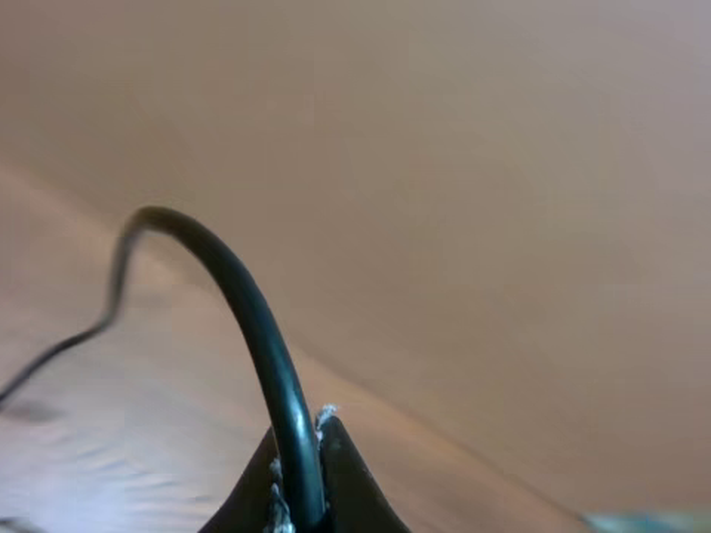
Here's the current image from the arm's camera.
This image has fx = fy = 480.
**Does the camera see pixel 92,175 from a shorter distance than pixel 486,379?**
Yes

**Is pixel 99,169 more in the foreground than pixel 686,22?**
No

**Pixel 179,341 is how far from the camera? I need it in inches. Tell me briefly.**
The estimated depth of pixel 179,341 from the camera is 24.3 inches.

